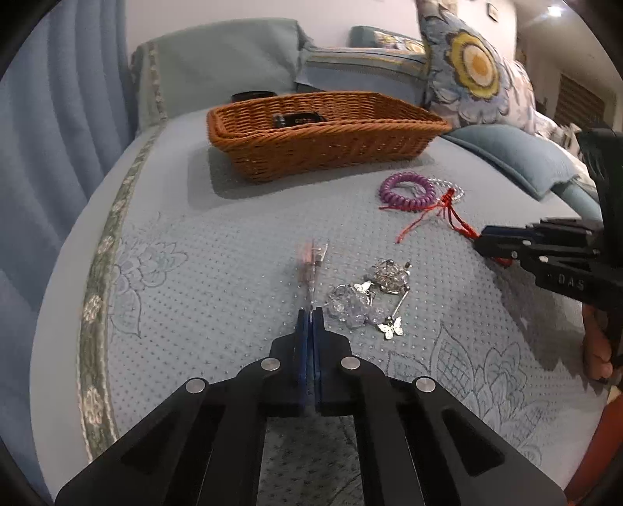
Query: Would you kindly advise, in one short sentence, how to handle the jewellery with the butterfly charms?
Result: Please lift it gently, as its small charms look delicate and could snag or bend.
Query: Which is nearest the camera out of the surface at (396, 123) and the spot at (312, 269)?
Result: The spot at (312, 269)
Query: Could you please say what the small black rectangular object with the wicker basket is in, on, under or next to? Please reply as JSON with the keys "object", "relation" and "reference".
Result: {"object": "small black rectangular object", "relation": "in", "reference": "wicker basket"}
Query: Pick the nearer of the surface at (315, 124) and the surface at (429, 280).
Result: The surface at (429, 280)
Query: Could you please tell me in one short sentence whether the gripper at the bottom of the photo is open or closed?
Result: The gripper's jaws appear to be closed.
